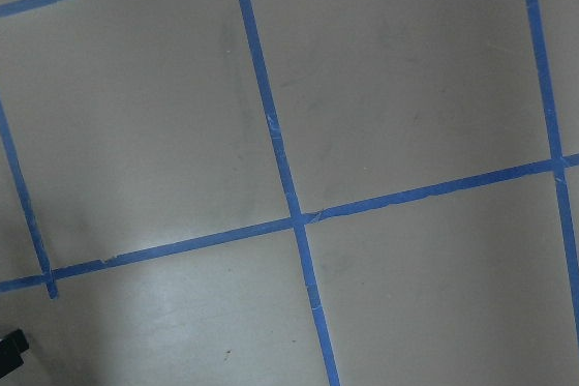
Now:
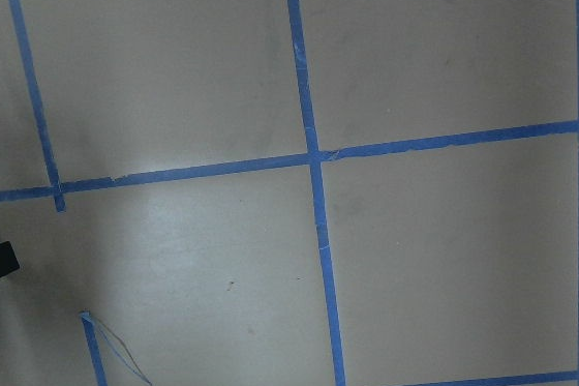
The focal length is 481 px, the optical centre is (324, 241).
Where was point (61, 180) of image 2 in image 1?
[52, 267]
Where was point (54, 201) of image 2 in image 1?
[46, 288]
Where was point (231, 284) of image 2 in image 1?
[227, 353]
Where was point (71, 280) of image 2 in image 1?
[70, 365]
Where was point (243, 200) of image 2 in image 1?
[232, 269]
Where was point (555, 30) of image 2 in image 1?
[517, 77]
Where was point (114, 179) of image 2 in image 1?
[104, 261]
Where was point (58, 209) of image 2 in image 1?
[51, 296]
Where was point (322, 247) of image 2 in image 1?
[314, 308]
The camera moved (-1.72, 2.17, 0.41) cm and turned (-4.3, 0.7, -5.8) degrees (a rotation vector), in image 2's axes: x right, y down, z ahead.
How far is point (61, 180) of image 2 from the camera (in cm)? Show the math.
In image 1: (52, 267)
Lens distortion: small
With the camera's turn undone = (52, 267) rotated by (4.3, -0.7, 5.8) degrees = (45, 203)
Parallax in y = 203 − 180 = 23 px
Pixels from centre = 203 − 241 = -38 px
Depth = (focal length × move down − pixels from centre × move ahead) ÷ parallax = (481 × 2.17 − (-38) × 0.41) ÷ 23 = (1043.77 − (-15.58)) ÷ 23 = 1059.35 ÷ 23 = 46.1 cm
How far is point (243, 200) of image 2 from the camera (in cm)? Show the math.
In image 1: (232, 269)
Lens distortion: small
With the camera's turn undone = (232, 269) rotated by (4.3, -0.7, 5.8) degrees = (225, 223)
Parallax in y = 223 − 200 = 23 px
Pixels from centre = 223 − 241 = -18 px
Depth = (focal length × move down − pixels from centre × move ahead) ÷ parallax = (481 × 2.17 − (-18) × 0.41) ÷ 23 = (1043.77 − (-7.38)) ÷ 23 = 1051.15 ÷ 23 = 45.7 cm
